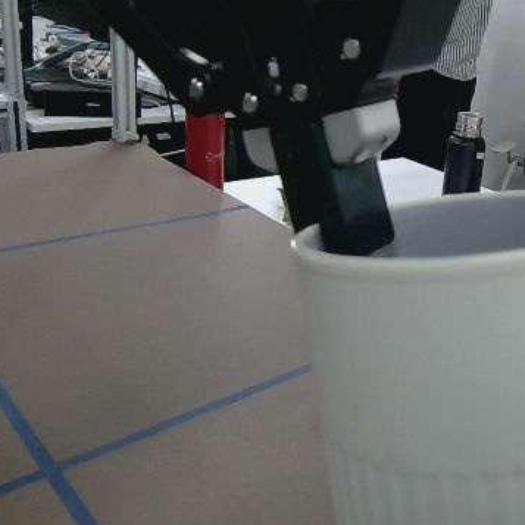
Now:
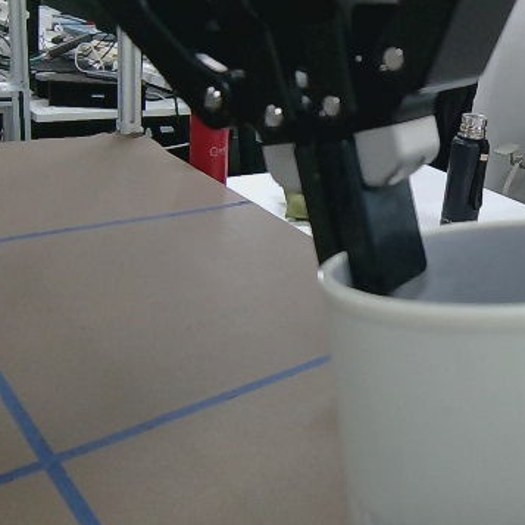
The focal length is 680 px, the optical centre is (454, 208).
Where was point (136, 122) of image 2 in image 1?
[131, 130]
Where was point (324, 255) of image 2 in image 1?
moved
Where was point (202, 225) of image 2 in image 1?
[199, 231]
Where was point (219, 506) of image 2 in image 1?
[222, 510]
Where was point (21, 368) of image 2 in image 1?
[21, 378]
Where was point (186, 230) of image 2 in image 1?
[183, 236]
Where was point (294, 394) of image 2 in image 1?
[295, 397]
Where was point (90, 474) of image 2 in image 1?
[92, 481]
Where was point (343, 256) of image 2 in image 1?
moved
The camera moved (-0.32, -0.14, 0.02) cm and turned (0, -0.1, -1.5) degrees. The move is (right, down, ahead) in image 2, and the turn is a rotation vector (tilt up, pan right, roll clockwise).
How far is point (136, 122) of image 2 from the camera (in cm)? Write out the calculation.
Match in image 1: (131, 130)
Lens distortion: small
Corrected for the turn = (131, 130) rotated by (0, 0.1, 1.5) degrees = (135, 122)
Disparity in x = 135 - 136 = -1 px, too small to triangulate
Estimated depth ~ 124.8 cm
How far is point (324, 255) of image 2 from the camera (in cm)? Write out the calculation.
Match in image 1: it moved, so can't triangulate
Estimated depth ~ 17.3 cm
